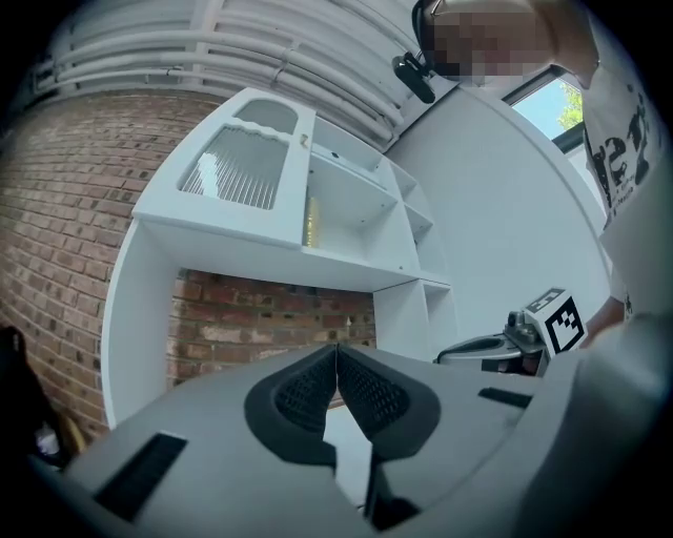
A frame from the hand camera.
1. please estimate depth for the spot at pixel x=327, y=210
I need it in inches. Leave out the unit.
26.0
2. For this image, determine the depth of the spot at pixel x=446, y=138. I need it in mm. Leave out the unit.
894
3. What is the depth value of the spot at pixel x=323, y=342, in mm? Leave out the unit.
590
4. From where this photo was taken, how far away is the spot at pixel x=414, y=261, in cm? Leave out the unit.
51.8
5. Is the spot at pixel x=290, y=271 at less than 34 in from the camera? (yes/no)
yes
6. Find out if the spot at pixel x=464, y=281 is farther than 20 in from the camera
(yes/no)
yes
